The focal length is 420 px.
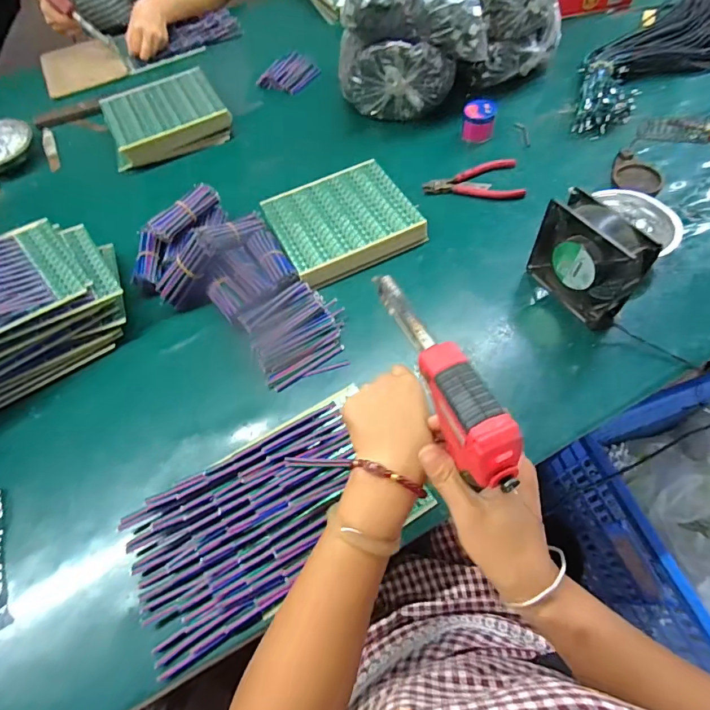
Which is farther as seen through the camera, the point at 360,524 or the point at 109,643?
the point at 109,643

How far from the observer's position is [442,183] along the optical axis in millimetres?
662

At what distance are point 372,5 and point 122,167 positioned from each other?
1.601 feet

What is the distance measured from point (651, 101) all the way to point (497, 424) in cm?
78.2

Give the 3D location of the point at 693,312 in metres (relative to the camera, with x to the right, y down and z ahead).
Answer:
(0.413, -0.052, 0.517)

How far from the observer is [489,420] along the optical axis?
0.245 m

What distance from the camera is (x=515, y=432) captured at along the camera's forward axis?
24.2 centimetres

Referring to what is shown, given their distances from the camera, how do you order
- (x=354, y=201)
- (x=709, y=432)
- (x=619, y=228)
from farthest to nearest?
(x=709, y=432), (x=354, y=201), (x=619, y=228)

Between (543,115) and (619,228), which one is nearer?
(619,228)

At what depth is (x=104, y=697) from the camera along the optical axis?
14.40 inches

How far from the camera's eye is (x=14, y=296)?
1.677 ft

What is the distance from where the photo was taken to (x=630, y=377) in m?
0.491

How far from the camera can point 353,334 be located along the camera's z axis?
0.544 meters

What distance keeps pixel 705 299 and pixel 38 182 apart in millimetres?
1041

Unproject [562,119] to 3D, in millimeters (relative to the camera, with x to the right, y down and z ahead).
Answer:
(353, -399, 721)

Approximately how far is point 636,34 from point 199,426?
3.231 ft

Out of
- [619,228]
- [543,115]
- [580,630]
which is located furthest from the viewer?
[543,115]

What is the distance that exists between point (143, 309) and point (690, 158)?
2.777ft

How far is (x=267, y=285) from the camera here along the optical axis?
0.567 metres

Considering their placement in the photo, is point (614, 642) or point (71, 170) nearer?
point (614, 642)

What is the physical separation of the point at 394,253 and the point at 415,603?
43.6 cm

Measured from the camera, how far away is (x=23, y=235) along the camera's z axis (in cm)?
56.5

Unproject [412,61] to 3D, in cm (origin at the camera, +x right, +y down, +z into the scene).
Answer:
(8.9, -45.5, 65.7)
